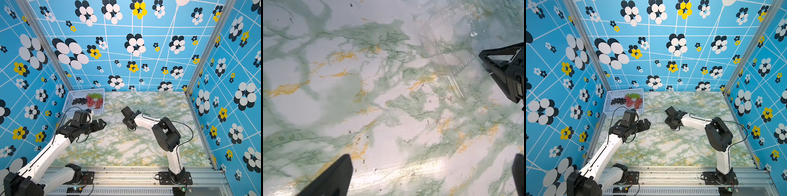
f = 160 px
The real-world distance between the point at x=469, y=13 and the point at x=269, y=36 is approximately 31.0 centimetres.
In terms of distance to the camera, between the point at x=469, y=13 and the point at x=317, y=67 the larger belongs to the point at x=469, y=13.
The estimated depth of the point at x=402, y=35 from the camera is 25.2 centimetres.
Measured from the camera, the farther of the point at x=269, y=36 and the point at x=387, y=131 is the point at x=387, y=131.
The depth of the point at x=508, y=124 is 33.1 centimetres.
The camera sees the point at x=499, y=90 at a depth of 31.9 centimetres.
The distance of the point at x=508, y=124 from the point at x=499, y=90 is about 7.5 centimetres.
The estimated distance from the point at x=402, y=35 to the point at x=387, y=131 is 13.9 centimetres.
